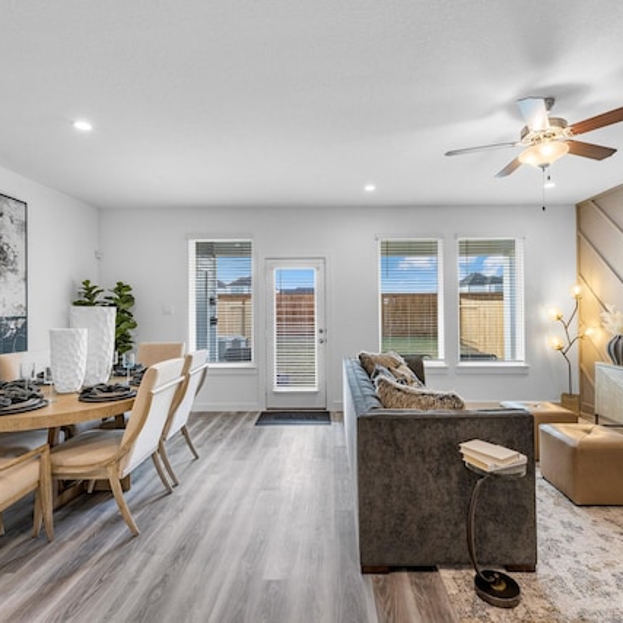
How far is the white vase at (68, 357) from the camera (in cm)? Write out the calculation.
Edges: (67, 328), (67, 393)
True span ~ 40.0 cm
Apparent span = 393 - 328 = 65 px
Focal length ~ 410 px
Depth = focal length * true span / apparent span = 410 * 40.0 / 65 = 252.3 cm
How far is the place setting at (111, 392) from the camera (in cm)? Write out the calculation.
Edges: (79, 393), (136, 392)
True span ~ 33.5 cm
Apparent span = sqrt((136 - 79)**2 + (393 - 392)**2) = 57 px
Depth = focal length * true span / apparent span = 410 * 33.5 / 57 = 241.0 cm
